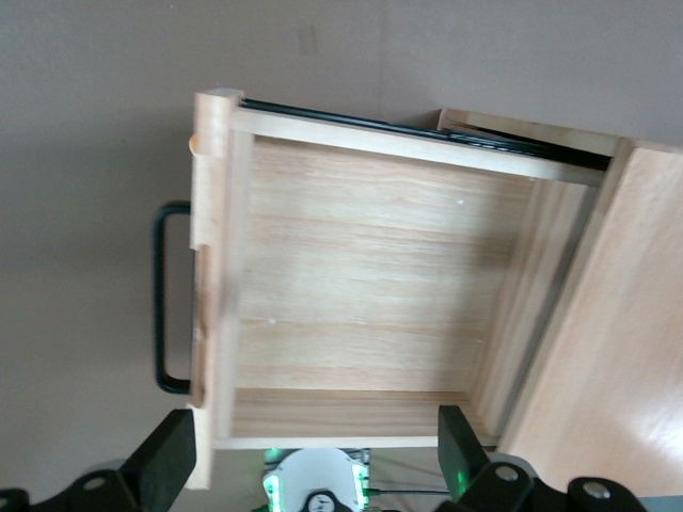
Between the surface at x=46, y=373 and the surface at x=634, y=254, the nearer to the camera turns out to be the surface at x=634, y=254.
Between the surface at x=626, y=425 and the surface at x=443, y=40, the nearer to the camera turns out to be the surface at x=626, y=425.
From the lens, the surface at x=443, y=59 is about 54 cm away.
